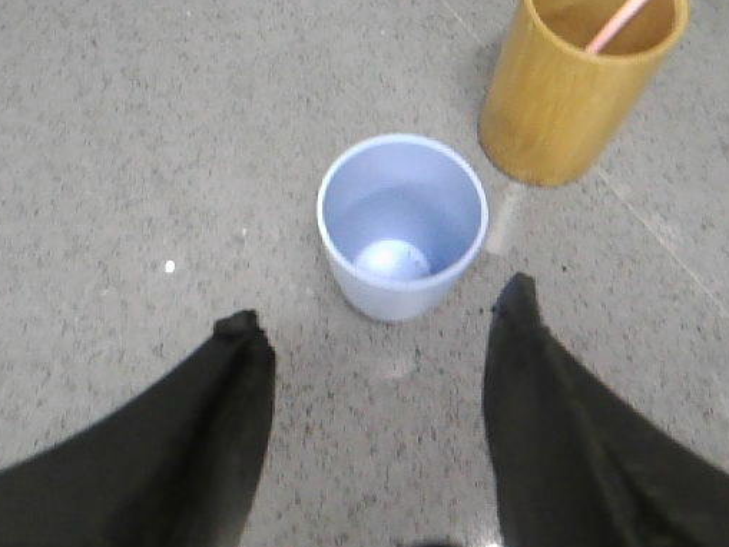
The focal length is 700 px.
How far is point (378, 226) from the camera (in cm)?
40.4
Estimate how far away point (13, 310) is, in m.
0.399
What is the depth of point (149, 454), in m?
0.074
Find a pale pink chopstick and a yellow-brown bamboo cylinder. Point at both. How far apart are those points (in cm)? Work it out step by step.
Pale pink chopstick: pixel (607, 35), depth ~ 37.4 cm
Yellow-brown bamboo cylinder: pixel (559, 100), depth ~ 36.3 cm
Offset in the image plane ~ 4.6 cm
Depth offset = 37.4 - 36.3 = 1.1 cm
Distance = sqrt(offset in the image plane**2 + depth offset**2) = sqrt(4.6**2 + 1.1**2) = 4.7 cm
